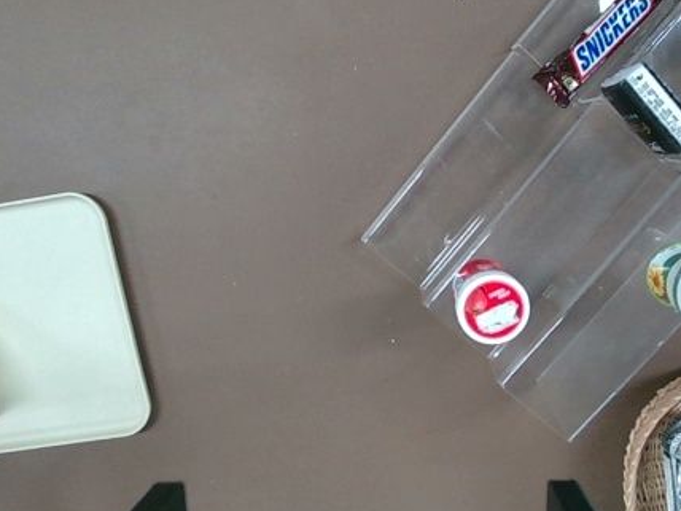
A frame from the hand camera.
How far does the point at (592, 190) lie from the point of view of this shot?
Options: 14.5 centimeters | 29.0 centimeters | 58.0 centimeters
58.0 centimeters
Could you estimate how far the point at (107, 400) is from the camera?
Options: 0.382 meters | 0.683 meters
0.683 meters
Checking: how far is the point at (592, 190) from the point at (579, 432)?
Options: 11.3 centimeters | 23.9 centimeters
23.9 centimeters
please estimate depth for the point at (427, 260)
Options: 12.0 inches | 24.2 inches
24.2 inches
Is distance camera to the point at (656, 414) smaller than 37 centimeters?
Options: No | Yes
No
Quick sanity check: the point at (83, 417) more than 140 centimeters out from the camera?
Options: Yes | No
No
